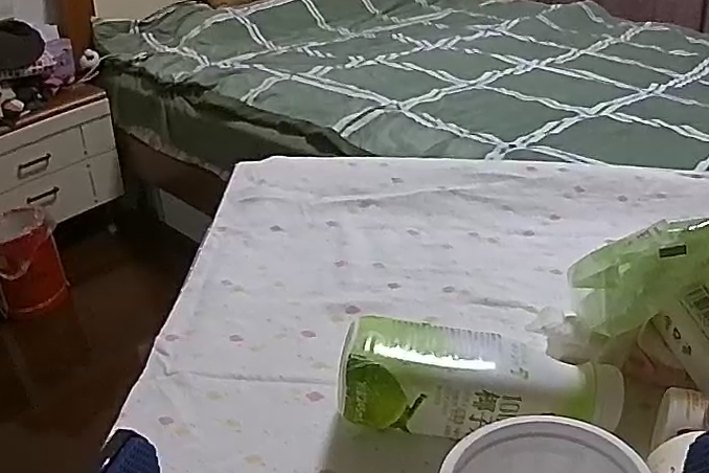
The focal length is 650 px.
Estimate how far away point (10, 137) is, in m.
1.588
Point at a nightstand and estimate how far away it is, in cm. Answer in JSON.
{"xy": [30, 170], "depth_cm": 167.6}
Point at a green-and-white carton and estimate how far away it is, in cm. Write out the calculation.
Location: (459, 379)
Endpoints: (341, 367), (621, 410)
Size in pixels = √((621 - 341)² + (410 - 367)²) = 283 px
Real size ≈ 15.0 cm
Depth = focal length · real size / size in pixels = 650 · 15.0 / 283 = 34.5 cm
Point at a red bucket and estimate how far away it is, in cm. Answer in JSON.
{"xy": [25, 264], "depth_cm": 155.4}
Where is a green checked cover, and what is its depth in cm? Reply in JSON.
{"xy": [449, 75], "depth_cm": 160.3}
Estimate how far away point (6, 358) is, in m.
1.475
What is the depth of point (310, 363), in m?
0.399
